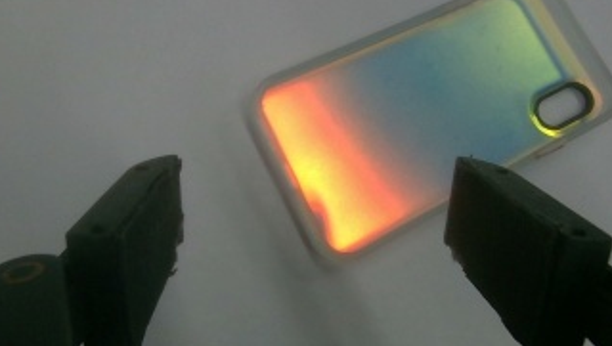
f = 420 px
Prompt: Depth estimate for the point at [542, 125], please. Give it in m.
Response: 0.195 metres

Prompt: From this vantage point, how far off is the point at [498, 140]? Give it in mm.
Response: 190 millimetres

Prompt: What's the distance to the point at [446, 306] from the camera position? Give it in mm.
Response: 176 millimetres

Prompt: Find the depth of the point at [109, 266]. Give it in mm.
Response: 67 millimetres

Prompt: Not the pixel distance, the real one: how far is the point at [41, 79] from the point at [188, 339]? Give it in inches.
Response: 4.4 inches

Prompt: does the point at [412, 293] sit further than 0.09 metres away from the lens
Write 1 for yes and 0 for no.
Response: 1

